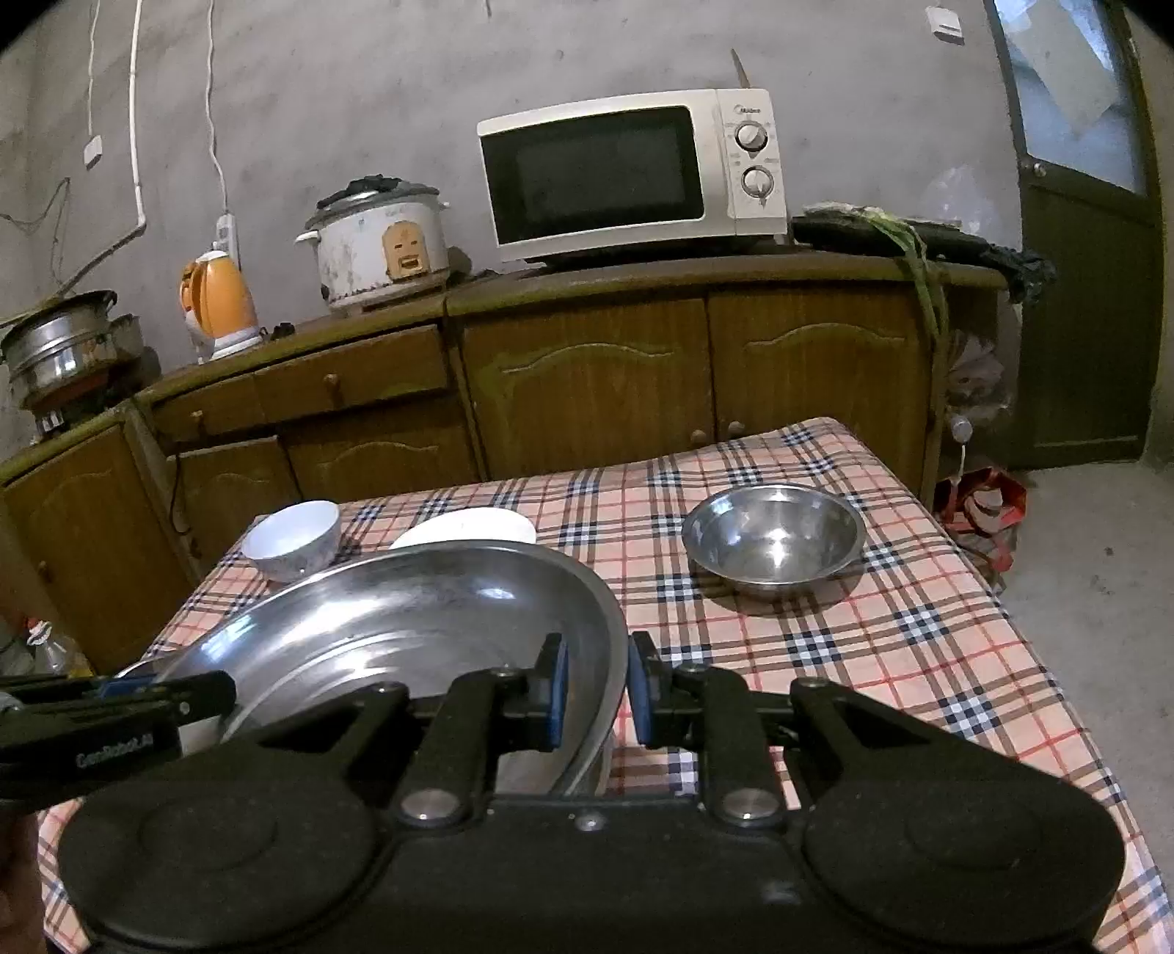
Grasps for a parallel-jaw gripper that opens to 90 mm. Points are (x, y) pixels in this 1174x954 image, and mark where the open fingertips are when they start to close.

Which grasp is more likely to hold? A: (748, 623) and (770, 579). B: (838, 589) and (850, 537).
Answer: A

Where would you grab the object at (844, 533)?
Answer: [[805, 559], [883, 553]]

